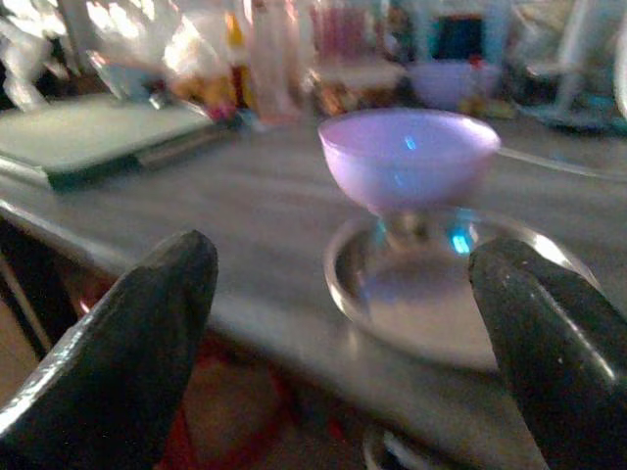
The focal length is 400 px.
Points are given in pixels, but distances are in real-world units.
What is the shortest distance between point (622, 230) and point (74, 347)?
0.333m

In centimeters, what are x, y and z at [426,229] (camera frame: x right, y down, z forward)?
(7.3, 0.0, 25.5)

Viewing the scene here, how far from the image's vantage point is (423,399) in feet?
0.571

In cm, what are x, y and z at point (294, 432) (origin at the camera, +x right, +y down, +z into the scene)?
(-4.1, 44.5, 86.6)

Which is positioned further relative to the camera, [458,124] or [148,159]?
[148,159]

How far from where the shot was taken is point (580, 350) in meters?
0.060

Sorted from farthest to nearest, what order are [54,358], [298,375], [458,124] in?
[458,124] > [298,375] > [54,358]

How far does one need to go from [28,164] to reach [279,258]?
390 millimetres

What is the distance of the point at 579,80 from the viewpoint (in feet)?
1.793

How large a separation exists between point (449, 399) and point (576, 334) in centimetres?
12.6

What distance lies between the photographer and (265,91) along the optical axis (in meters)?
0.619

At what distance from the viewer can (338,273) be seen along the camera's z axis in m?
0.233

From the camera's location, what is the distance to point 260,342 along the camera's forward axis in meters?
0.217

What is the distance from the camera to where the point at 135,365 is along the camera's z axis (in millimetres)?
62

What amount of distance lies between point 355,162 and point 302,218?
10.9 centimetres

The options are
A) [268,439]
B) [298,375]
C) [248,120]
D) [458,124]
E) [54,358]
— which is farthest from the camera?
[268,439]

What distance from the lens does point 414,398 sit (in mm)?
176

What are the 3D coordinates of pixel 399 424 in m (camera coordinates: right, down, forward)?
(0.036, 0.083, 0.167)

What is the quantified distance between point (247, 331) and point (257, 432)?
29.65 inches

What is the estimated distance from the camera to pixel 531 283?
0.073 m

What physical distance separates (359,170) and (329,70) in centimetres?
42.5

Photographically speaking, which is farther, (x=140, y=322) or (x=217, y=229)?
(x=217, y=229)

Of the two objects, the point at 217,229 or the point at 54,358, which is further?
the point at 217,229
